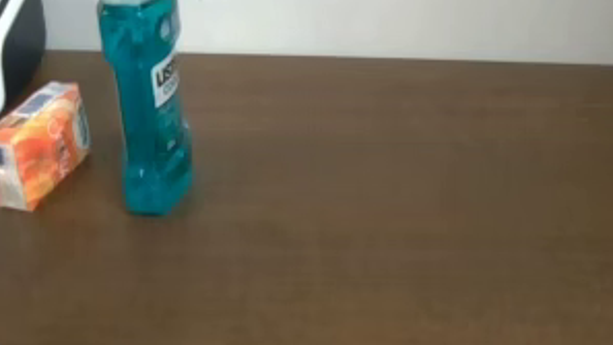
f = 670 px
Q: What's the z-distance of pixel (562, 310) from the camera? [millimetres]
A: The camera is 349 millimetres from pixel (562, 310).
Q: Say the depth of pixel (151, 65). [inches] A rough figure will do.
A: Depth: 14 inches.
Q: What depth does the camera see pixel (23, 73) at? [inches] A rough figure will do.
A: Roughly 21 inches from the viewpoint.
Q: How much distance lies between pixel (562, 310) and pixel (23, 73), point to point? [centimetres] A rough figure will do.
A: Somewhere around 43 centimetres.
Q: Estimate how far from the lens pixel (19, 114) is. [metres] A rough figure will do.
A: That's 0.41 metres.
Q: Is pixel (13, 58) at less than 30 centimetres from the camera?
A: no
